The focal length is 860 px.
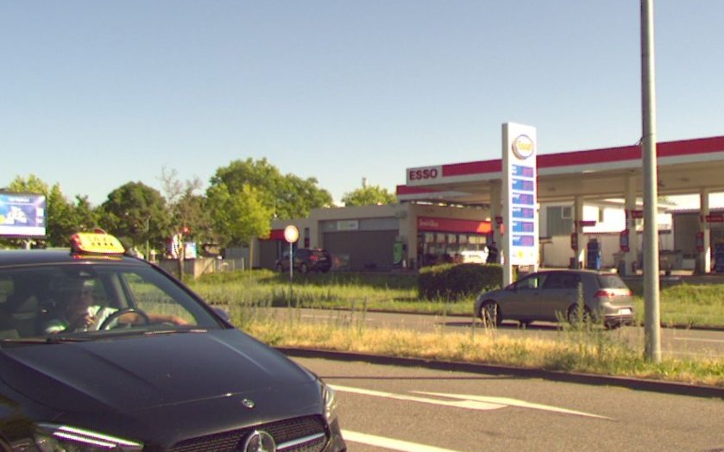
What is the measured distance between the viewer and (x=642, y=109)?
9.67 meters

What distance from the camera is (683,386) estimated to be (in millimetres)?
8585

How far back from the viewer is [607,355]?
9.92 meters

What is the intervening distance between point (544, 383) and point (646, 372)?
3.73ft

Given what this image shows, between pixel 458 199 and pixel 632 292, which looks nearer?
pixel 632 292

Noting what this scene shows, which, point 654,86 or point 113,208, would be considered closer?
point 654,86

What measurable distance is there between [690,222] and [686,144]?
28.5 m

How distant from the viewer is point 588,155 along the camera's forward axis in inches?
1502

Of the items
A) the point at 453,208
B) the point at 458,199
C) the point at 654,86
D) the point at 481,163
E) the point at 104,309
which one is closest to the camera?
the point at 104,309

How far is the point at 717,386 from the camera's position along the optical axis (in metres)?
8.49

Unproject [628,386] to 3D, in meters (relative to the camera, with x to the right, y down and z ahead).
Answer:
(2.84, 1.66, 8.98)

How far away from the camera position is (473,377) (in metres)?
10.1

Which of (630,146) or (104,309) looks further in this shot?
(630,146)

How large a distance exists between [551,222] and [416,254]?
2047cm

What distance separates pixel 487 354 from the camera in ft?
35.1

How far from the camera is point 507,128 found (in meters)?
31.0

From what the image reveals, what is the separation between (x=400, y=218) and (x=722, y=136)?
78.5ft

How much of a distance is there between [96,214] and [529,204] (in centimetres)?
4872

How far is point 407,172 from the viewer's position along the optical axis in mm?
45860

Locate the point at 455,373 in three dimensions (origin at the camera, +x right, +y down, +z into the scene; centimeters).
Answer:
(116, 177, 1052)

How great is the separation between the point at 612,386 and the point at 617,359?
88 cm

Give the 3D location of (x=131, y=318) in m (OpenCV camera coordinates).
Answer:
(-1.60, 0.63, 6.11)

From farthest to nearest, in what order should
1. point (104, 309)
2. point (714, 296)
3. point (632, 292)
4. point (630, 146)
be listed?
point (630, 146) > point (714, 296) > point (632, 292) > point (104, 309)
